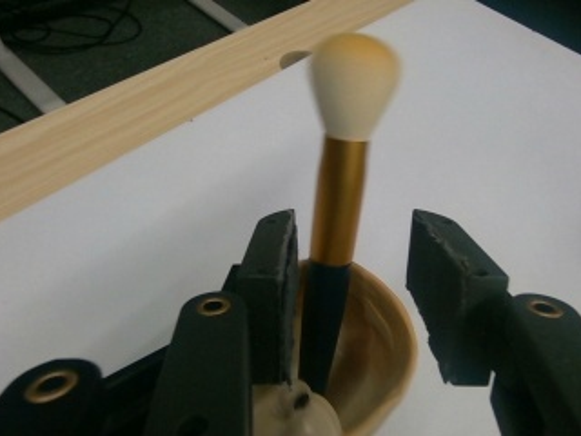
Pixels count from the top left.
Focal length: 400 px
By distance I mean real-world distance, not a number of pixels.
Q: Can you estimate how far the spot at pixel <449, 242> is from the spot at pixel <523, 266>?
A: About 21.4 cm apart.
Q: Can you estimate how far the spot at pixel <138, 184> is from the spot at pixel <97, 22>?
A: About 146.4 cm apart.
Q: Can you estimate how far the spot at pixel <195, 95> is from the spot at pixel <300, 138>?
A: About 11.2 cm apart.
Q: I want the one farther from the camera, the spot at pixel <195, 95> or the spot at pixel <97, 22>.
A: The spot at pixel <97, 22>.
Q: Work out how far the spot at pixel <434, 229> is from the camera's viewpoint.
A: Around 9.6 cm.
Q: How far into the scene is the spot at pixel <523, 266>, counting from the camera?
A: Around 26.0 cm.
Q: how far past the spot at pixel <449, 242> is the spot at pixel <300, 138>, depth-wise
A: Just about 22.0 cm.
